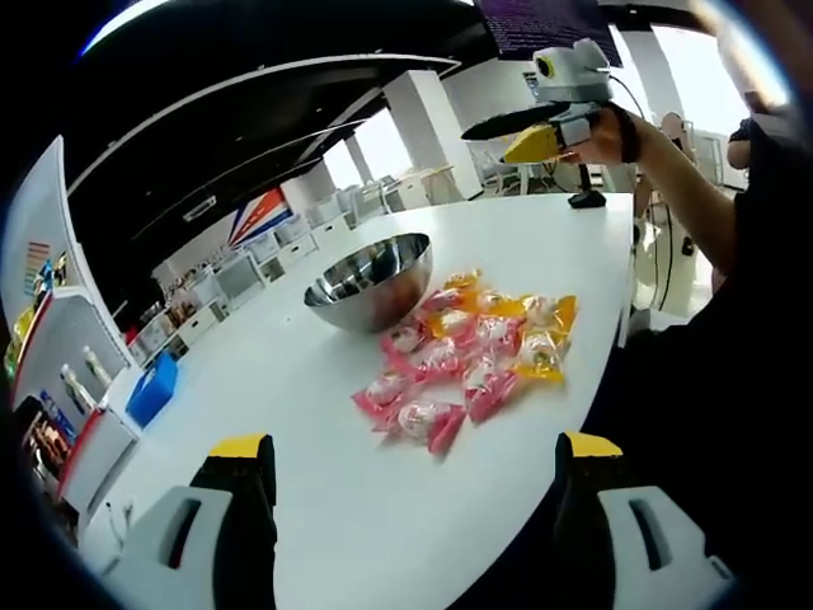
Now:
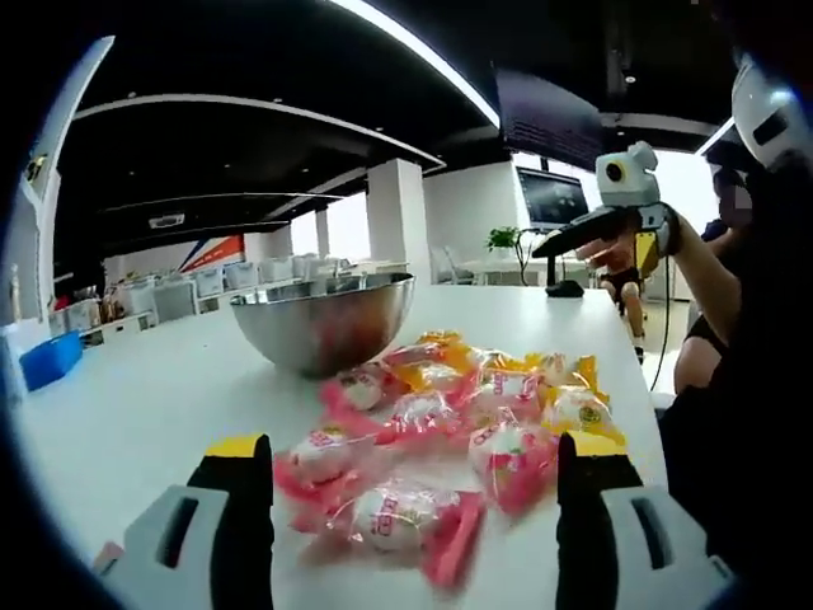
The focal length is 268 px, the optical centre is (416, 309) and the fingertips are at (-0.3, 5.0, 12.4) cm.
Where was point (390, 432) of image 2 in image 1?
[421, 373]
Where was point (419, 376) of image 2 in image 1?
[440, 325]
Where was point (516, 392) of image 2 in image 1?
[499, 335]
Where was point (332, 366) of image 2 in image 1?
[384, 325]
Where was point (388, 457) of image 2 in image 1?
[419, 386]
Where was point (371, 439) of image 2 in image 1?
[411, 377]
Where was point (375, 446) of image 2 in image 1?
[413, 382]
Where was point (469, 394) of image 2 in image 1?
[471, 338]
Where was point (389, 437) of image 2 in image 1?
[420, 377]
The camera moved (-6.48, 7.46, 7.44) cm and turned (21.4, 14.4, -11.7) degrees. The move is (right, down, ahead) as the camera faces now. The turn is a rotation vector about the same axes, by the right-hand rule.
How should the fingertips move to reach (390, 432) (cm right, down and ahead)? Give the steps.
In image 1: (421, 373)
Lens distortion: small
Without the rotation = (421, 373) rotated by (-21.4, -14.4, 11.7) degrees = (318, 492)
Parallax in x = 318 - 390 = -72 px
Pixels from centre = 318 - 416 = -98 px
Depth = (focal length · move right - pixels from centre · move ahead) / parallax = (268 · (-6.48) - (-98) · 7.44) / (-72) = (-1736.64 - (-729.12)) / (-72) = -1007.52 / (-72) = 14.0 cm
Right of the camera ≈ -1.4 cm
Down from the camera ≈ 7.0 cm
From the fingertips = (right, down, depth) - fingertips = (-1.4, 7.0, 14.0) - (-0.3, 5.0, 12.4) = (-1.1, 2.0, 1.6) cm
Would closing now pinch that exact spot? no
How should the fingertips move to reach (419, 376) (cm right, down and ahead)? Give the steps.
In image 1: (440, 325)
Lens distortion: small
Without the rotation = (440, 325) rotated by (-21.4, -14.4, 11.7) degrees = (355, 431)
Parallax in x = 355 - 419 = -64 px
Pixels from centre = 355 - 416 = -61 px
Depth = (focal length · move right - pixels from centre · move ahead) / parallax = (268 · (-6.48) - (-61) · 7.44) / (-64) = (-1736.64 - (-453.84)) / (-64) = -1282.8 / (-64) = 20.0 cm
Right of the camera ≈ 0.3 cm
Down from the camera ≈ 5.1 cm
From the fingertips = (right, down, depth) - fingertips = (0.3, 5.1, 20.0) - (-0.3, 5.0, 12.4) = (0.6, 0.1, 7.6) cm
Would closing now pinch that exact spot? no
